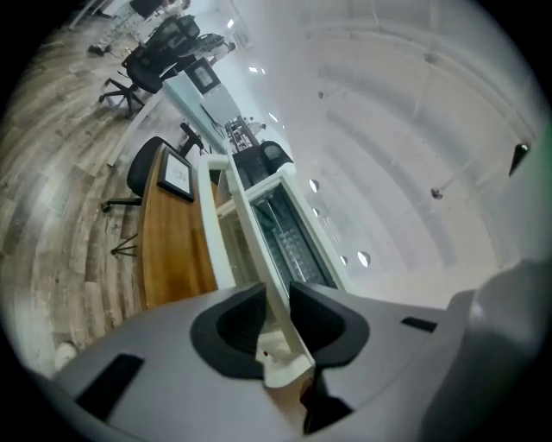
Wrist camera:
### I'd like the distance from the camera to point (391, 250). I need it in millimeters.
Somewhere near 3432 mm.

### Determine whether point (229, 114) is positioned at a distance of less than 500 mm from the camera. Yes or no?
No

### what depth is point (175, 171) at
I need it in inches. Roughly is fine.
Estimated at 11 in.

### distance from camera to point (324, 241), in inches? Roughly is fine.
Depth: 10 in.

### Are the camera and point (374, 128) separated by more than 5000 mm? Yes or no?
No

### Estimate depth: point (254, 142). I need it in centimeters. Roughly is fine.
Estimated at 122 cm.

